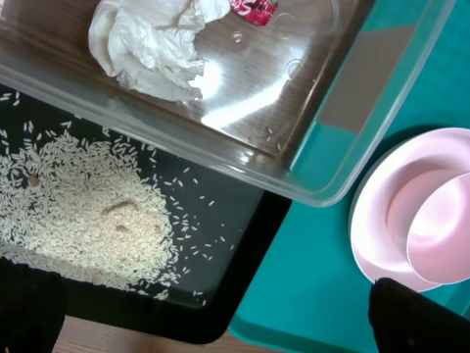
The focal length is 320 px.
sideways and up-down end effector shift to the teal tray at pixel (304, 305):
Right by 0.097 m, down by 0.220 m
